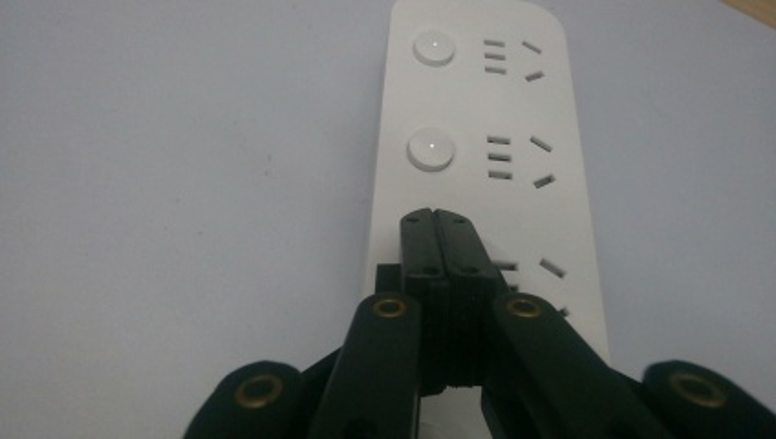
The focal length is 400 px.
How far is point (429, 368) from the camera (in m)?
0.08
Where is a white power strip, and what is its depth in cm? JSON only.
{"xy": [474, 128], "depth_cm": 12.8}
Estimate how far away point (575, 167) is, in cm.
12.6
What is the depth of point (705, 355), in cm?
14.0
